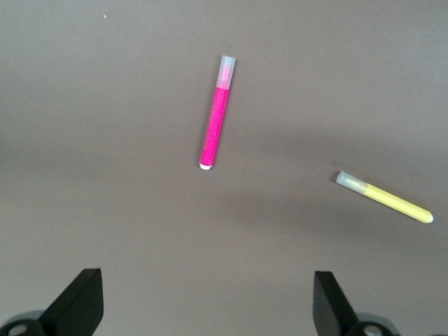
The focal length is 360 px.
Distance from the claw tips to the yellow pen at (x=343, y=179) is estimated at 30.7 cm.
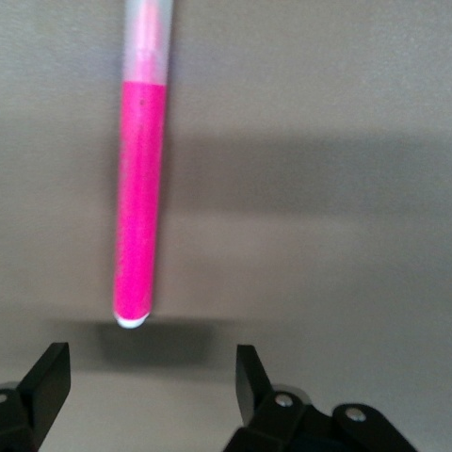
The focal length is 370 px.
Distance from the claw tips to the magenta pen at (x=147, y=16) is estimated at 13.6 cm.
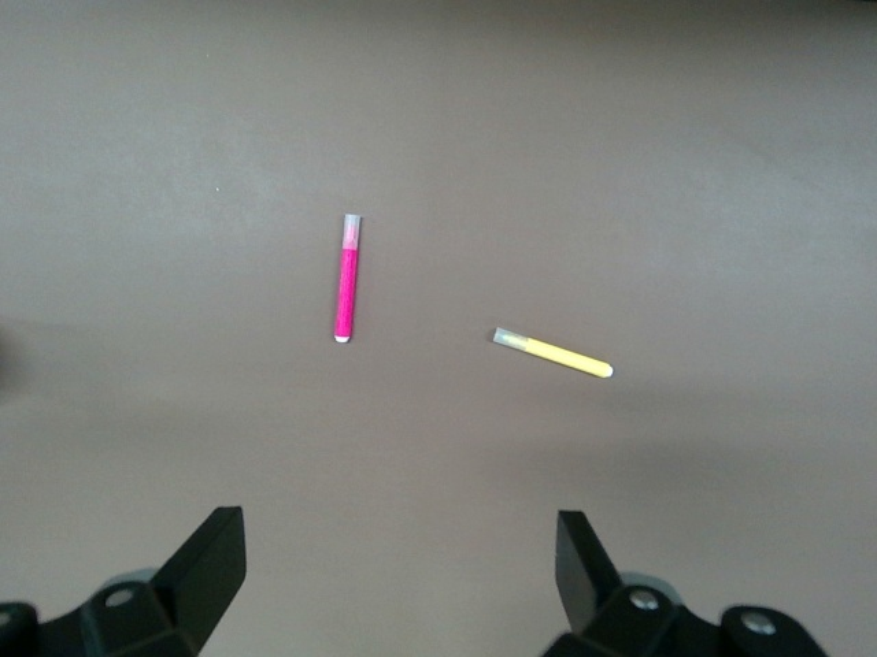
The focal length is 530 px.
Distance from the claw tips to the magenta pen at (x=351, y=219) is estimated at 42.8 cm.
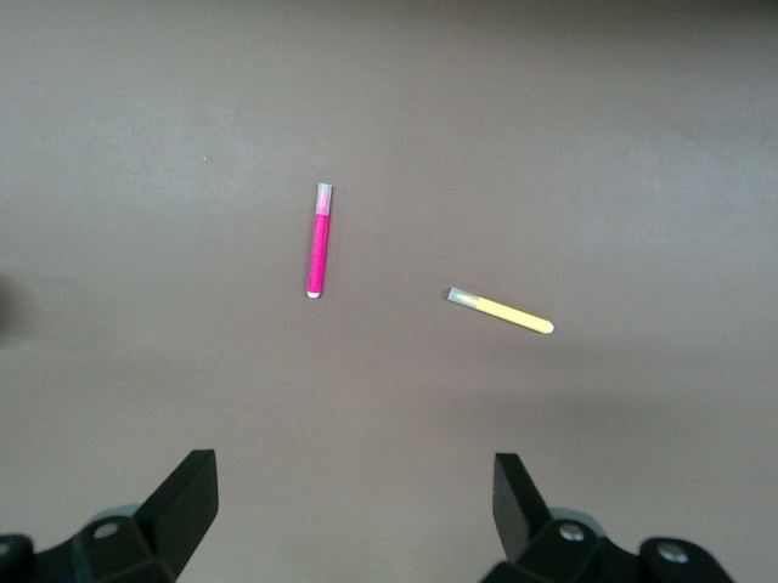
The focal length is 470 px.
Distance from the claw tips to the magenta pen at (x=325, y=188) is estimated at 42.4 cm.
